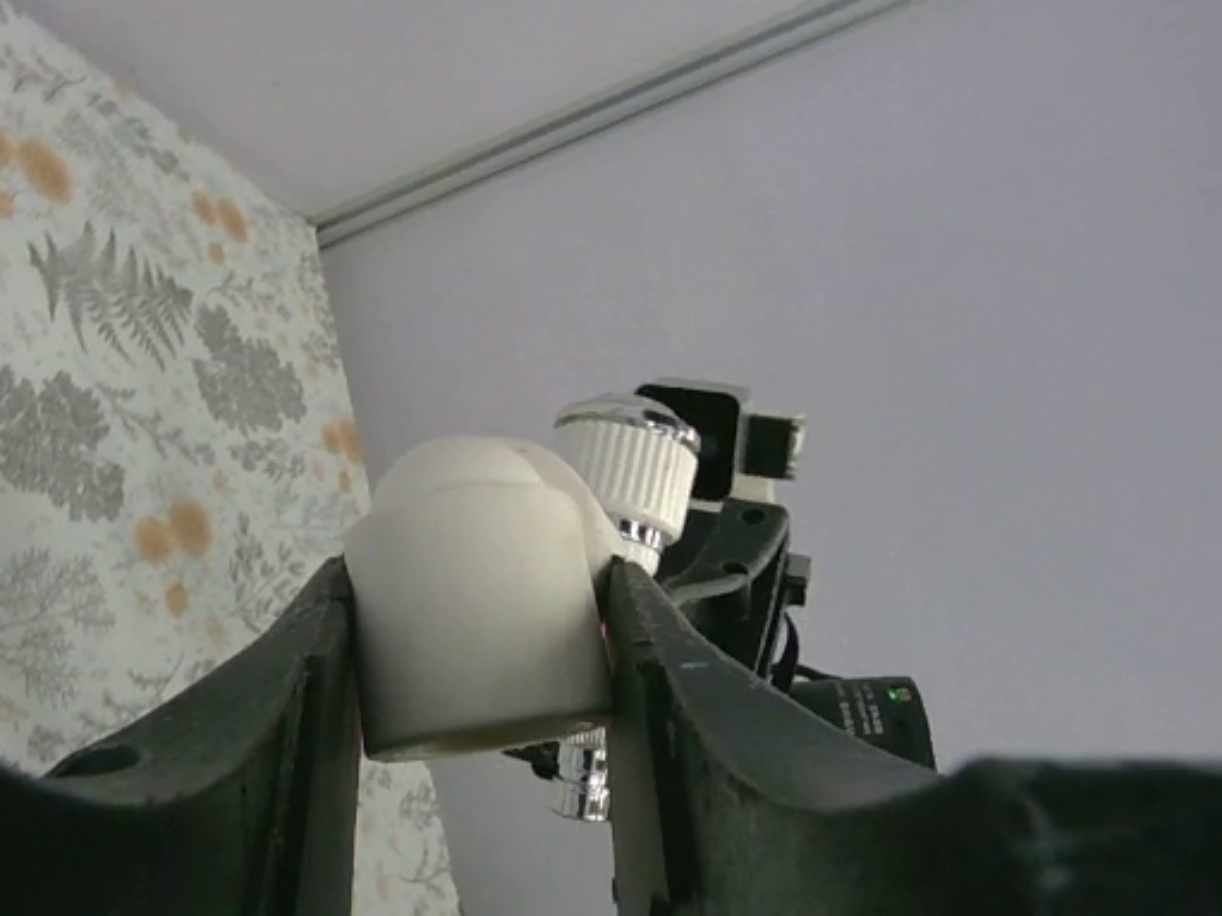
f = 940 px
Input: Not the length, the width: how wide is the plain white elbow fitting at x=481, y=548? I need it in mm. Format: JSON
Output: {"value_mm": 34}
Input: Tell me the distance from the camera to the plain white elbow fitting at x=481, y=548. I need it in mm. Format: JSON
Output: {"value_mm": 127}
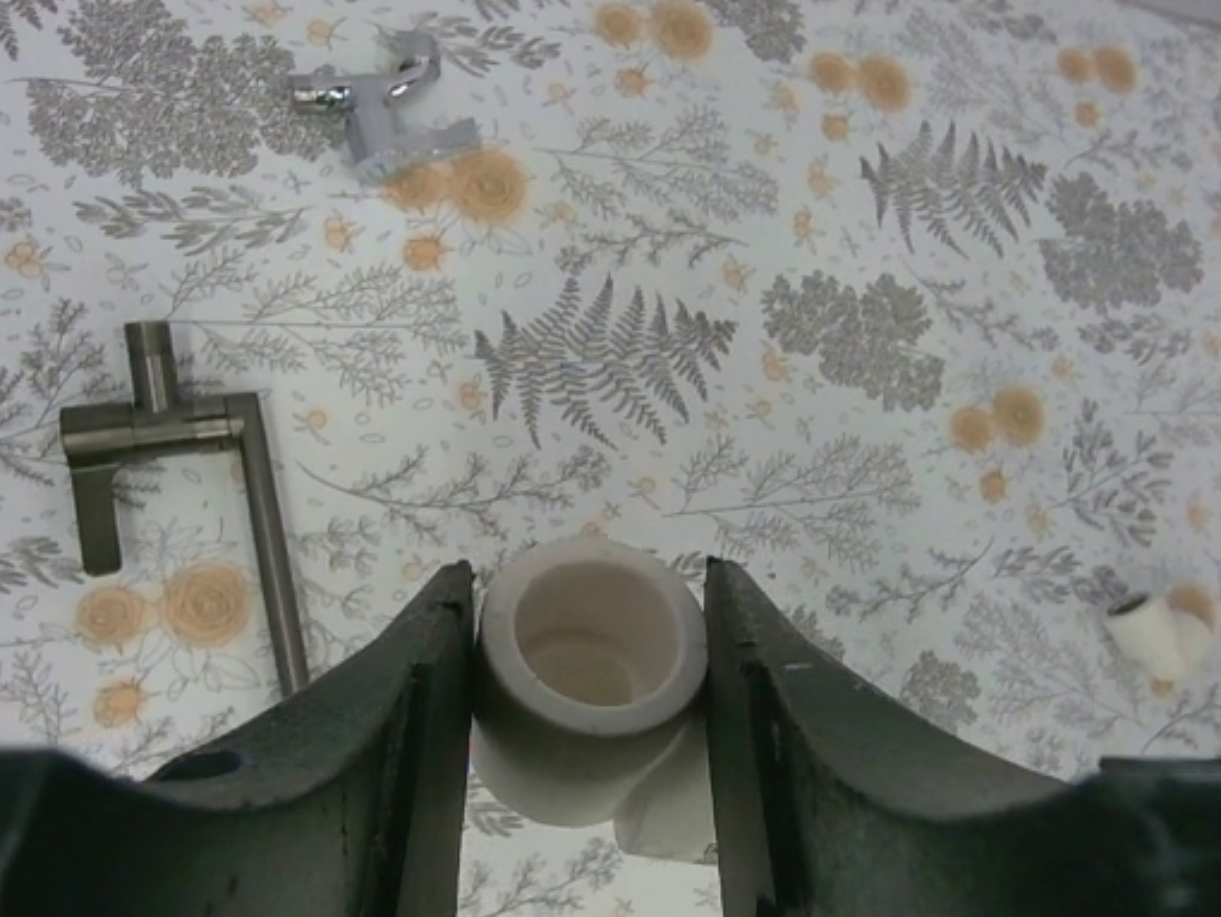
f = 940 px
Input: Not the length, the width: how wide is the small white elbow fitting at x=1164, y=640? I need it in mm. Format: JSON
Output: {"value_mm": 41}
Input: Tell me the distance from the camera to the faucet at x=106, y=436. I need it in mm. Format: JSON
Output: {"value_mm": 411}
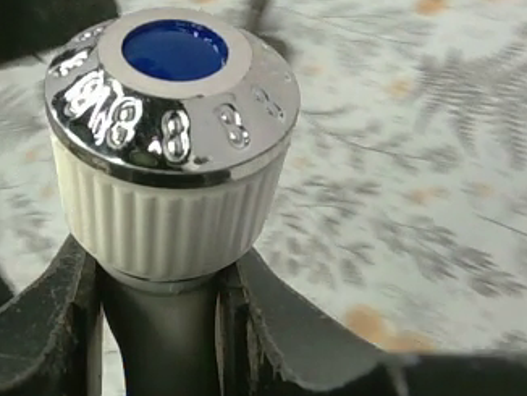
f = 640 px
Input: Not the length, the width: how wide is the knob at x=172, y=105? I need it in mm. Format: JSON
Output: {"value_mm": 34}
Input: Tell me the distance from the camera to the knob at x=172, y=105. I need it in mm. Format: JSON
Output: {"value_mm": 84}
